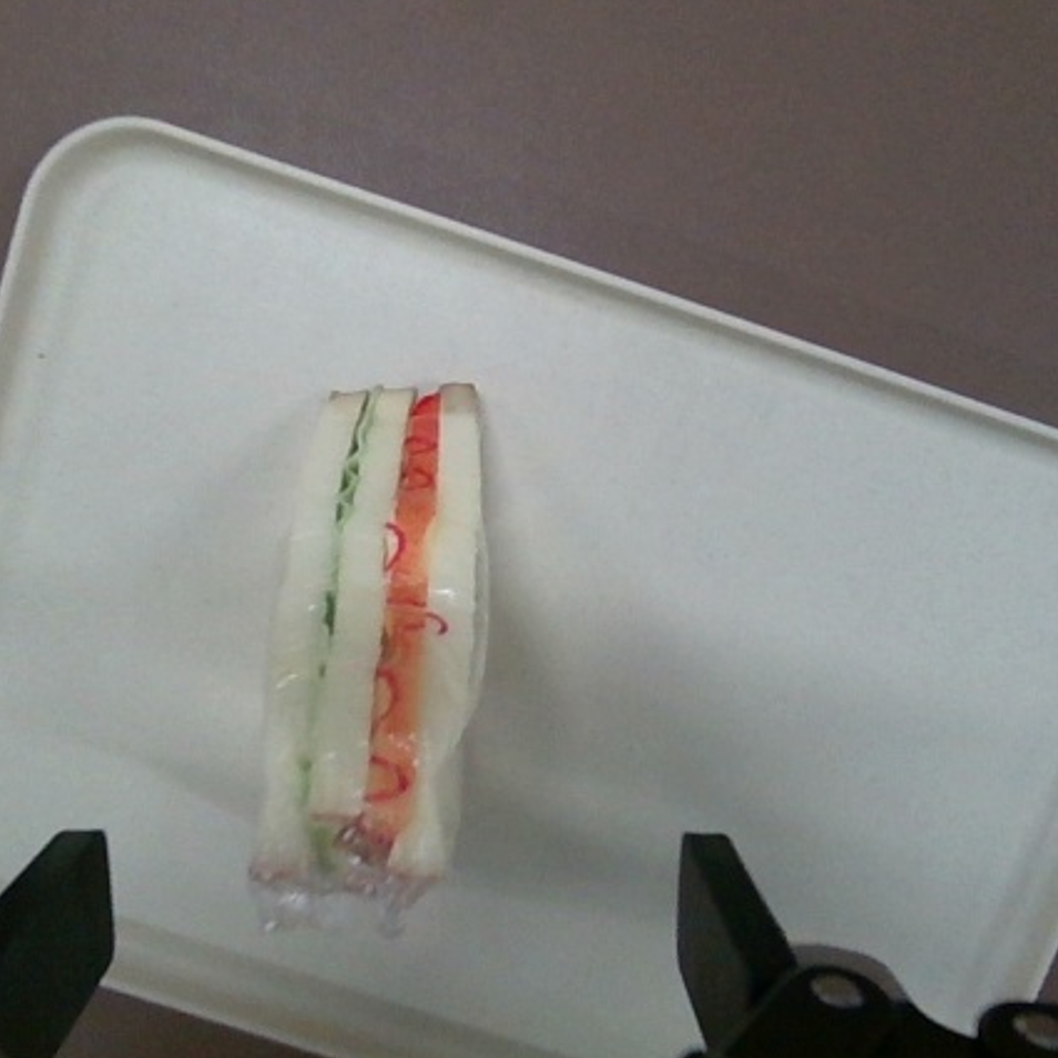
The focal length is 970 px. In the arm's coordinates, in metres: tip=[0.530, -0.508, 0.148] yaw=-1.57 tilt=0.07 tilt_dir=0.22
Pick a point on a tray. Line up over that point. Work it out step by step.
Tray: at (835, 613)
Where the gripper would land: (426, 729)
Error right in the image ~ 0.125 m
Error up in the image ~ 0.013 m
Image right, in the arm's axes = (cos(yaw), sin(yaw)) = (cos(-1.57), sin(-1.57)) = (0.001, -1.000)
Image up, in the arm's axes = (-sin(yaw), cos(yaw)) = (1.000, 0.001)
Move = error right * image right + error up * image up = 0.125 * (0.001, -1.000) + 0.013 * (1.000, 0.001) = (0.013, -0.125) m
New position = tip + move = (0.530, -0.508) + (0.013, -0.125) = (0.543, -0.633) m
Length of the move = sqrt(0.013**2 + (-0.125)**2) = 0.126 m
Lined up before moving (within 0.02 m)? 0.126 >= 0.02, so no
